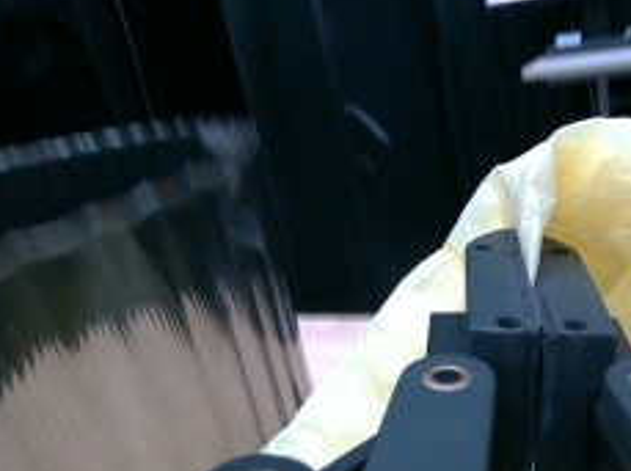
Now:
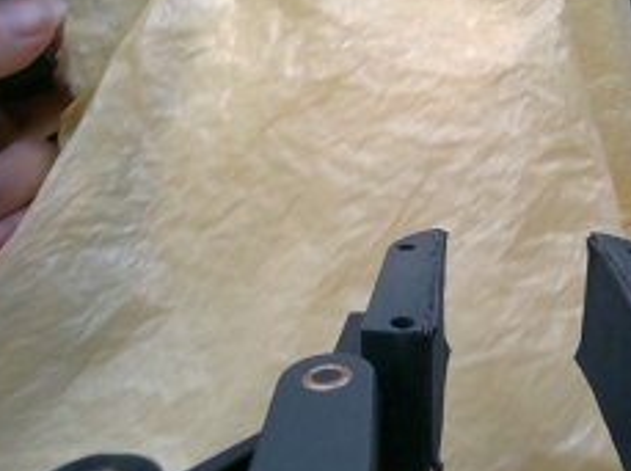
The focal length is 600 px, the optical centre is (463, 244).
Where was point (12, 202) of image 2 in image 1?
out of view
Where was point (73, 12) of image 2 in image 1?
out of view
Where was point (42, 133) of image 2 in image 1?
out of view
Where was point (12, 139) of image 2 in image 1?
out of view
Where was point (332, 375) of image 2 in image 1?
on the gripper
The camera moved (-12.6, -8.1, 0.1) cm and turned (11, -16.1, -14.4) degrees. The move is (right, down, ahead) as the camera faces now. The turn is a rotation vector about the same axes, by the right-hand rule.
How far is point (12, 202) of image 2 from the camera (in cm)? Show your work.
Same point in image 1: out of view, so can't triangulate
Depth ≈ 17.5 cm
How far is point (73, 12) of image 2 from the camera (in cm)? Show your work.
Same point in image 1: out of view, so can't triangulate
Depth ≈ 18.8 cm
